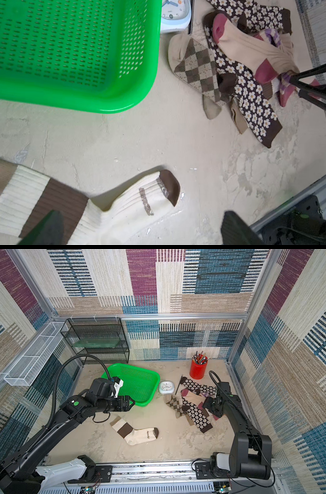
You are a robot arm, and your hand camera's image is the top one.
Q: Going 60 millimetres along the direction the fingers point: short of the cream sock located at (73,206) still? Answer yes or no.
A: yes
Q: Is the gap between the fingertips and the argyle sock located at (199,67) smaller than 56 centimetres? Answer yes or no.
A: yes
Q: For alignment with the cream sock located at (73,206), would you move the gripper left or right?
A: left
